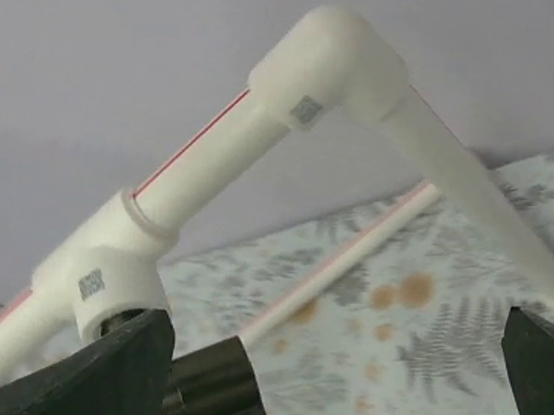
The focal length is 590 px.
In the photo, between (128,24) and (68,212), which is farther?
(68,212)

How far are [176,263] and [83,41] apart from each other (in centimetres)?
41.0

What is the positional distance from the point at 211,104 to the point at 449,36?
23.0cm

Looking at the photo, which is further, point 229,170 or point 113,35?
point 113,35

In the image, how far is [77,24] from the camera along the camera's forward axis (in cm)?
51.5

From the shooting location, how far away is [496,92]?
0.533m

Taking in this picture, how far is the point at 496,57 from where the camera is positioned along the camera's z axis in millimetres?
499

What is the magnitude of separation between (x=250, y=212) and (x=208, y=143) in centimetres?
50.3

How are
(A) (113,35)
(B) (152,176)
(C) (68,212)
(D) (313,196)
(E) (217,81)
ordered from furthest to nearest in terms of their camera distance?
(C) (68,212) → (D) (313,196) → (E) (217,81) → (A) (113,35) → (B) (152,176)

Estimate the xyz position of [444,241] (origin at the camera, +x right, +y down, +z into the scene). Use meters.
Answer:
(0.177, 0.036, 0.607)

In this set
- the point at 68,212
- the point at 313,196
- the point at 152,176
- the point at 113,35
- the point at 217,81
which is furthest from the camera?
the point at 68,212

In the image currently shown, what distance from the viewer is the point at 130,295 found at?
242mm

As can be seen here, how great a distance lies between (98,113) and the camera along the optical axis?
0.610 metres

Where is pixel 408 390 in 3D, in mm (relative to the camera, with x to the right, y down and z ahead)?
(129, 180, 557)

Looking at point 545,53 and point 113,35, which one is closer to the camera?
point 545,53

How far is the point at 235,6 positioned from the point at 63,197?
380 millimetres

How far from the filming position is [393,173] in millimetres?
651

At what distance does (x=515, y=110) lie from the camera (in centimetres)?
55.0

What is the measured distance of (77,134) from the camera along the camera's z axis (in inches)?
25.24

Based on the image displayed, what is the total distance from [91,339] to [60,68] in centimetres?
38.2

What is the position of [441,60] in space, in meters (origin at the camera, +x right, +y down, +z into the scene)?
(0.143, -0.127, 0.509)

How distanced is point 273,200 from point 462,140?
239 millimetres

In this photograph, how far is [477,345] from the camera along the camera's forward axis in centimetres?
53.2
